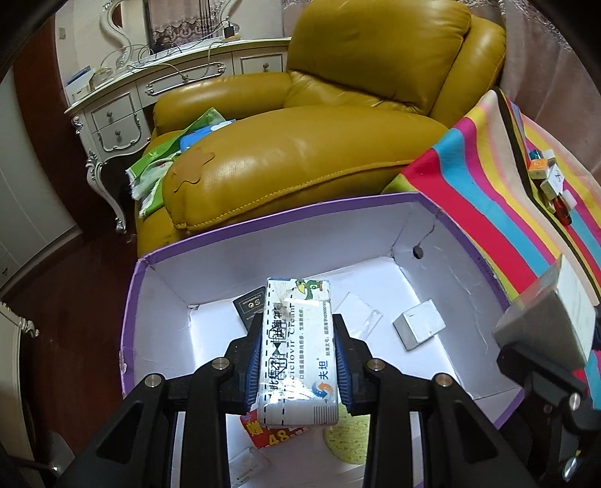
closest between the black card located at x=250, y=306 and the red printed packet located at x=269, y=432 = The red printed packet.
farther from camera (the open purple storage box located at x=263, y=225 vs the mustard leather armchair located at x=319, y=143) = The mustard leather armchair.
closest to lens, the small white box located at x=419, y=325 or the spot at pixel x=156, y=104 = The small white box located at x=419, y=325.
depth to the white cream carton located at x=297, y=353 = 9.6 centimetres.
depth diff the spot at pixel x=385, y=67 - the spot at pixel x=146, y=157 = -14.7 centimetres.
